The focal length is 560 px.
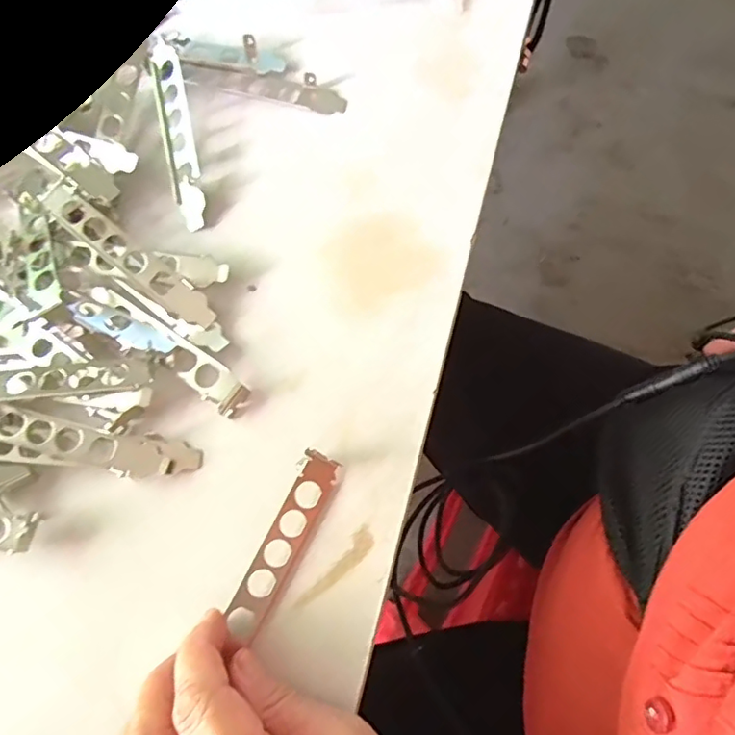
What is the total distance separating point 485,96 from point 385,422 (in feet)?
0.683

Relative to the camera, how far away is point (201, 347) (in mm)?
295

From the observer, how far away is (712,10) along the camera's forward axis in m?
1.246

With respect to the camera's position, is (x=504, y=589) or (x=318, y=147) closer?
(x=318, y=147)

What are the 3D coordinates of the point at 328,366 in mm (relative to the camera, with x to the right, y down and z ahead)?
(-21, -1, 302)

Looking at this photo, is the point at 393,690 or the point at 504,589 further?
the point at 504,589

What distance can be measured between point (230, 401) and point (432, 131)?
20.1 cm

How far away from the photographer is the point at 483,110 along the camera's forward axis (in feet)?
1.101

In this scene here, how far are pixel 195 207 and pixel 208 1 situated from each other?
0.155 meters

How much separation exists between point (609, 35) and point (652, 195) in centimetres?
37.1

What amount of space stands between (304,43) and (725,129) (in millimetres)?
1099

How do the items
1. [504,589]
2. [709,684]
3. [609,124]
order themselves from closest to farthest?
[709,684] → [504,589] → [609,124]

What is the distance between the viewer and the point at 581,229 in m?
1.087

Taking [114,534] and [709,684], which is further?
[114,534]

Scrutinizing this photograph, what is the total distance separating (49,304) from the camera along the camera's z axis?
0.287 metres

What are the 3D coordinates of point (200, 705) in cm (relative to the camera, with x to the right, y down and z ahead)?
(-6.3, 12.8, 21.1)

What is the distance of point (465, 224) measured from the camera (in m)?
0.320

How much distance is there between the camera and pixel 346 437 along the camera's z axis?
0.290 m

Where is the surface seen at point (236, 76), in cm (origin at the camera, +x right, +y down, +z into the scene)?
(-8.1, -18.0, 34.5)

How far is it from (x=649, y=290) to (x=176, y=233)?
967 millimetres

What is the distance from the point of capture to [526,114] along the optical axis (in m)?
1.133

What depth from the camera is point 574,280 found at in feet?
3.517

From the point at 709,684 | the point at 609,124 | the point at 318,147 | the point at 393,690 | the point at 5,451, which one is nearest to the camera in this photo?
the point at 709,684
